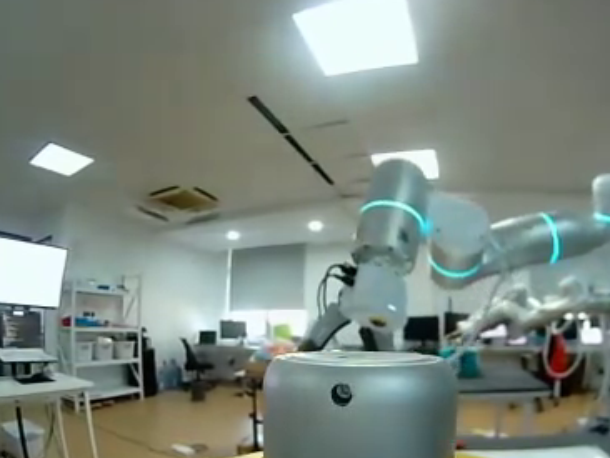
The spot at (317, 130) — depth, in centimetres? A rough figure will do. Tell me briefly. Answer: The spot at (317, 130) lies at roughly 292 cm from the camera.
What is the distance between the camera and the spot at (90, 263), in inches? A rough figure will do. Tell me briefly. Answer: Along the camera's viewing axis, the spot at (90, 263) is 167 in out.
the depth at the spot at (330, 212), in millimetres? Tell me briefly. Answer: Looking through the camera, the spot at (330, 212) is about 4690 mm away.
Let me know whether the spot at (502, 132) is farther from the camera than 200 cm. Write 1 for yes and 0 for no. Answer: 1
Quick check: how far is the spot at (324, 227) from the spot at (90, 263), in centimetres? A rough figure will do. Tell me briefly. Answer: The spot at (90, 263) lies at a distance from the spot at (324, 227) of about 338 cm.
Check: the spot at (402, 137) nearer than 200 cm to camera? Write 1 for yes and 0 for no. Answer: 0
